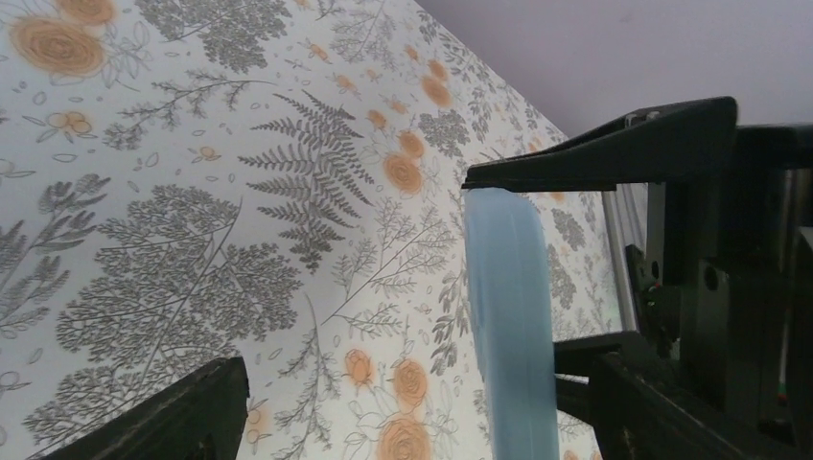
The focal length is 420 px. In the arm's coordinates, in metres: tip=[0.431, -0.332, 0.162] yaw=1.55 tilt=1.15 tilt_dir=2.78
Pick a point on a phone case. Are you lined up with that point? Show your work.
Phone case: pixel (508, 316)
Where the gripper would land if it went straight down: (416, 378)
Offset right in the image ≈ 0.004 m
Offset up in the image ≈ 0.007 m
Image right, in the arm's axes = (cos(yaw), sin(yaw)) = (cos(1.55), sin(1.55)) = (0.021, 1.000)
Image up, in the arm's axes = (-sin(yaw), cos(yaw)) = (-1.000, 0.021)
Move = offset right × image right + offset up × image up = 0.004 × (0.021, 1.000) + 0.007 × (-1.000, 0.021) = (-0.007, 0.004) m
New position = tip + move = (0.431, -0.332) + (-0.007, 0.004) = (0.424, -0.328) m
Length of the move = √((-0.007)² + 0.004²) = 0.008 m
Lined up (within 0.02 m)? 0.008 < 0.02, so yes
